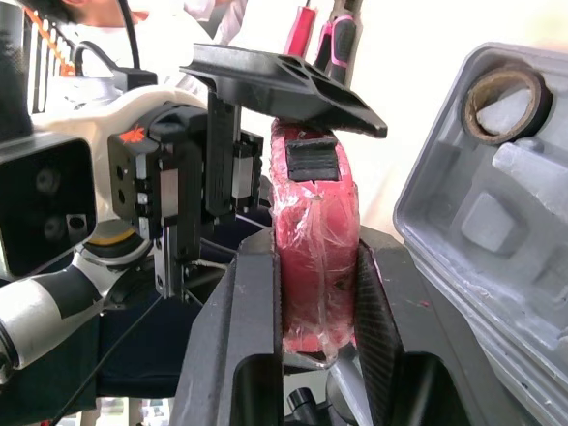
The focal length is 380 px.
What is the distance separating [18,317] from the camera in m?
0.272

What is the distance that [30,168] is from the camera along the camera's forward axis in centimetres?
11.7

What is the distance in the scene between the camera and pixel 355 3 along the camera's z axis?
344 mm

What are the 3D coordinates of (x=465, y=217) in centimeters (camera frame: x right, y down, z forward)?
(10.4, 0.2, 21.7)

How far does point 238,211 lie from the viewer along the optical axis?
180 millimetres

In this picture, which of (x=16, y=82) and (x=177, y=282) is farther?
(x=177, y=282)

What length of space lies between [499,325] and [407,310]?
0.153m

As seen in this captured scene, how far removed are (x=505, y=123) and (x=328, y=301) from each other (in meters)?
0.168

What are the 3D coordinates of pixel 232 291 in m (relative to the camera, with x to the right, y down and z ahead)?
(-0.009, 0.014, 0.069)

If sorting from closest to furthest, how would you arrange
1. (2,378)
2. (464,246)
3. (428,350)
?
1. (428,350)
2. (464,246)
3. (2,378)

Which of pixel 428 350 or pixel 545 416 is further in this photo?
pixel 545 416

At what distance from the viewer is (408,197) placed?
244mm

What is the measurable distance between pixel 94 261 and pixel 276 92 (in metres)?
0.240

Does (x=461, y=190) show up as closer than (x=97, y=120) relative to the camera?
No

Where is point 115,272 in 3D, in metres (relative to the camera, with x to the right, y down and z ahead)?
(-0.130, 0.046, 0.293)

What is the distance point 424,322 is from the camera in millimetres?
63

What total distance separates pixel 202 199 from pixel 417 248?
142 millimetres

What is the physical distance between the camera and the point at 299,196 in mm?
78

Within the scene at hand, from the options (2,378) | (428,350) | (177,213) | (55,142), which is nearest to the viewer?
(428,350)

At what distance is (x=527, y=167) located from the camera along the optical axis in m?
0.180

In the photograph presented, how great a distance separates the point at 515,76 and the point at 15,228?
22.8cm

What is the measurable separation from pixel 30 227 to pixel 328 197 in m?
0.102

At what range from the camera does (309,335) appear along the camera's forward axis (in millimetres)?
88
